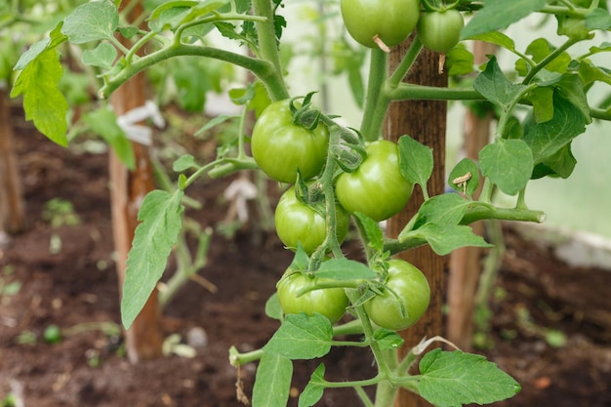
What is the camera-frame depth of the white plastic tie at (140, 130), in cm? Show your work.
Opposite edges: (125, 135), (162, 115)
Real size parallel to the image plane ≈ 10.4 cm
Apparent size = √((162 − 125)² + (135 − 115)²) = 42 px
Focal length ≈ 600 px
Distance from the camera = focal length × real size ÷ apparent size = 600 × 10.4 ÷ 42 = 148.6 cm
